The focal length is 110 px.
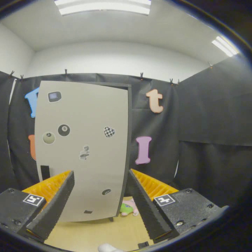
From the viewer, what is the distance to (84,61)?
990 millimetres

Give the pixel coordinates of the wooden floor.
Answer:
[95, 236]

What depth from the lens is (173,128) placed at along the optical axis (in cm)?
112.7

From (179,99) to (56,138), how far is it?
4.171 ft

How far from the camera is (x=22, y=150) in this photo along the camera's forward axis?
707 mm

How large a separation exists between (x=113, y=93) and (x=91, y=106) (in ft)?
0.35

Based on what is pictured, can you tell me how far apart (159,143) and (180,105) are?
0.54m

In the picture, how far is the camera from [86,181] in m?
0.36

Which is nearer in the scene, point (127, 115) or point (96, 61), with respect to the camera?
point (127, 115)

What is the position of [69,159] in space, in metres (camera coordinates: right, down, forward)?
(-0.190, 0.135, 0.342)

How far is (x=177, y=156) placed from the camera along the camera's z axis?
3.671ft

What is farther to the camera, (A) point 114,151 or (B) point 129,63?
(B) point 129,63

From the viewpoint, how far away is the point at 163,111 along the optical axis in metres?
1.11

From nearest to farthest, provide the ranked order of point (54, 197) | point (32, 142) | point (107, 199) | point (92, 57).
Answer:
point (54, 197) < point (107, 199) < point (32, 142) < point (92, 57)

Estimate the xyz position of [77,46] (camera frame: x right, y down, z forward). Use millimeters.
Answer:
(-523, -1187, 989)

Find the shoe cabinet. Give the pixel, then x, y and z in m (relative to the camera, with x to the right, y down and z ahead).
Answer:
(123, 139), at (-0.008, 0.062, 0.439)

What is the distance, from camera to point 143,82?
109.8 centimetres

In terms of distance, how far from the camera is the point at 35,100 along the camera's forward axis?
78.3 cm

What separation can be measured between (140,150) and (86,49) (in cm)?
146.9
